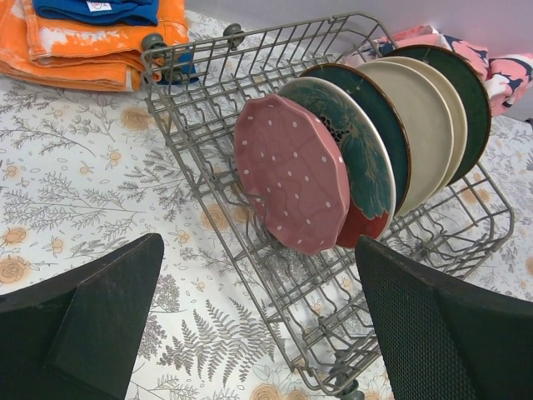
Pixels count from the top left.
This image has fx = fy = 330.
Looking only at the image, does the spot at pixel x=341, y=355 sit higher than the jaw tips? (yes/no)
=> No.
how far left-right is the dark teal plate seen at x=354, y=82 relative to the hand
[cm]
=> 10.2 centimetres right.
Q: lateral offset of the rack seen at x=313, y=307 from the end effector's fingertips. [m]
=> 0.074 metres right.
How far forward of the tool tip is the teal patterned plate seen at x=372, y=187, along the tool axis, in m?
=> Approximately 0.154 metres.
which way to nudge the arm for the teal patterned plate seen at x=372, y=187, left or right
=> Right.
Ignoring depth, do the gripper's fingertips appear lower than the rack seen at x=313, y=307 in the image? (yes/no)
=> No.
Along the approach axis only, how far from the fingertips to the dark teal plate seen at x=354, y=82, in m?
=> Approximately 0.244 metres.
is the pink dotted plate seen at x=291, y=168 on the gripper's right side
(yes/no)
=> Yes.
